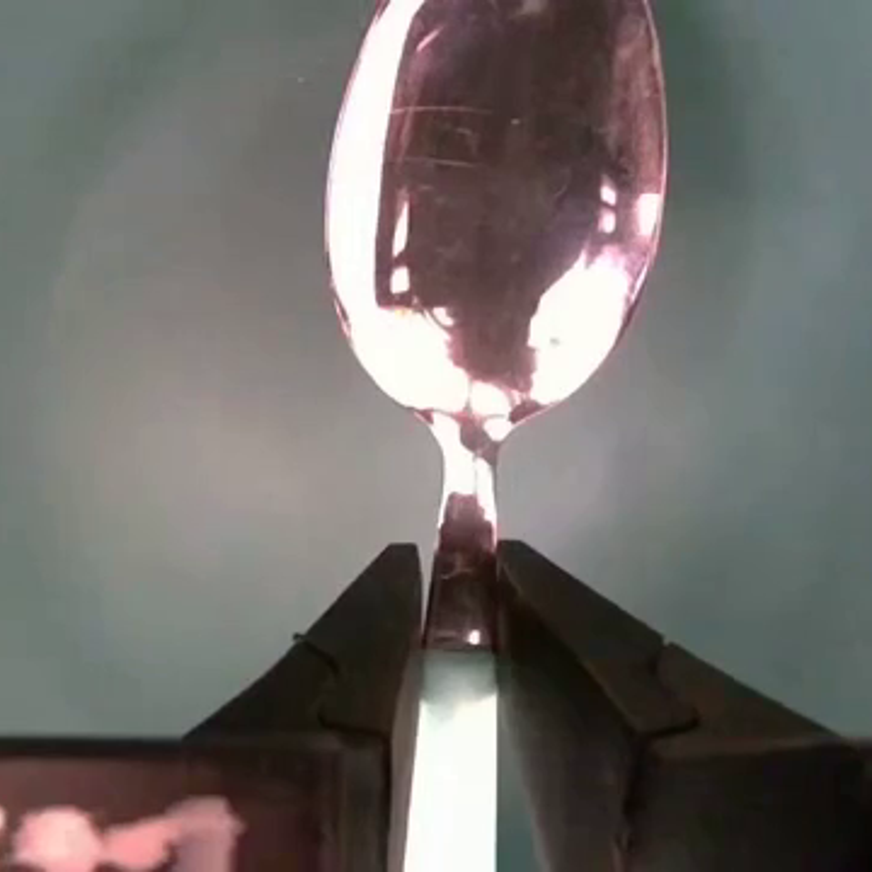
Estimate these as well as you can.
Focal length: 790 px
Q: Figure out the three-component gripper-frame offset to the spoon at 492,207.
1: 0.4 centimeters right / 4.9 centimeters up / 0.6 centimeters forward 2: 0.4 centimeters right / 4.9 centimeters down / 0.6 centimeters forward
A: 1
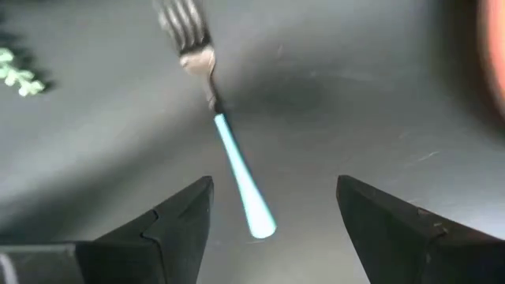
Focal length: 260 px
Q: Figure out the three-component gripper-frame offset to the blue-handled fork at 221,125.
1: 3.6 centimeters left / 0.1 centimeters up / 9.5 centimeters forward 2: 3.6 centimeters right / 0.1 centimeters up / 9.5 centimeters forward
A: 1
